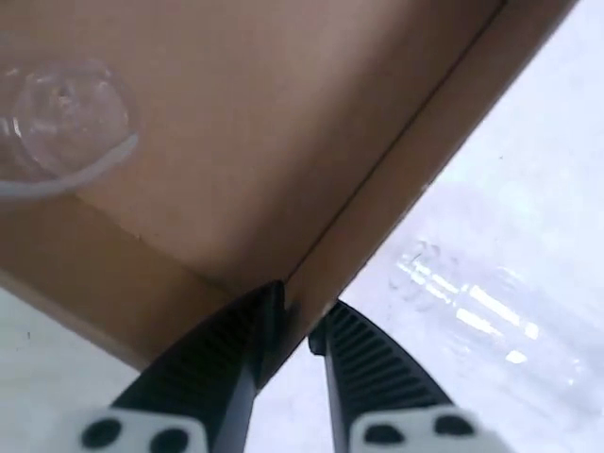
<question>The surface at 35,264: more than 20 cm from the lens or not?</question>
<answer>No</answer>
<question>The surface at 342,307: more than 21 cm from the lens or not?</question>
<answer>No</answer>
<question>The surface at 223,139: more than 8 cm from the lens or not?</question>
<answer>Yes</answer>
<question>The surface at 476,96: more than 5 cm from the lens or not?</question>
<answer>Yes</answer>
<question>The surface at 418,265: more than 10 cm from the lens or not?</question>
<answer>Yes</answer>
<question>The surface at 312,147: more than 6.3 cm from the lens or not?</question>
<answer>Yes</answer>
